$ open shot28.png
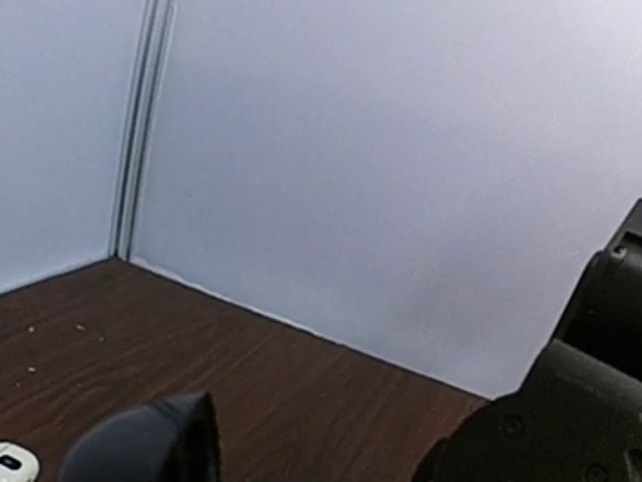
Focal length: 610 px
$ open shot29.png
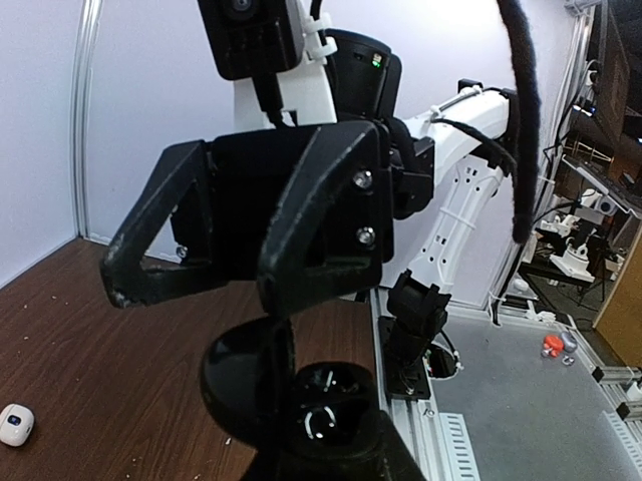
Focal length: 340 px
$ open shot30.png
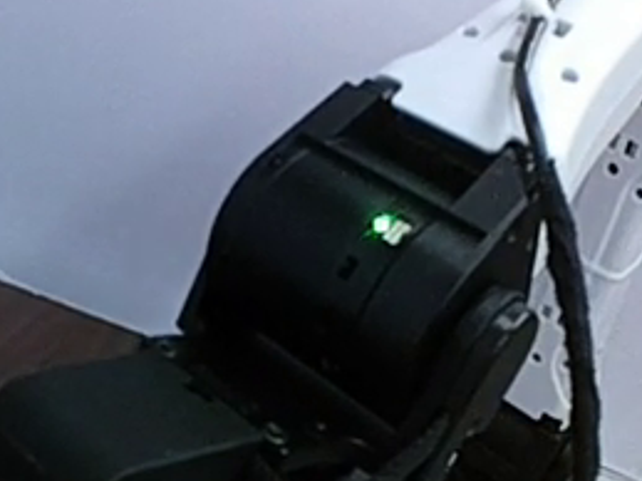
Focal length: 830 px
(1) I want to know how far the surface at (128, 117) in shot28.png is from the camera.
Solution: around 35.2 in
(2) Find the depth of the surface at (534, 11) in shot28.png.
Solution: around 27.1 in
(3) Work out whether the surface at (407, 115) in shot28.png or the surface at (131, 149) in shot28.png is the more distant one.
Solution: the surface at (131, 149) in shot28.png
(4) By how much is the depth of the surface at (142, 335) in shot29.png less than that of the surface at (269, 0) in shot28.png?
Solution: 14.1 in
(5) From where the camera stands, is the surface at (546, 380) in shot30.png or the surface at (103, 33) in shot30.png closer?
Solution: the surface at (546, 380) in shot30.png
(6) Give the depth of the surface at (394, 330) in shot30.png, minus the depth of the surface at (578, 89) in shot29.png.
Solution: -12.0 in
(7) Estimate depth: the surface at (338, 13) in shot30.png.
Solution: around 26.1 in
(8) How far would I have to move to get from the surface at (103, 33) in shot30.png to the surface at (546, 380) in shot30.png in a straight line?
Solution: around 18.0 in
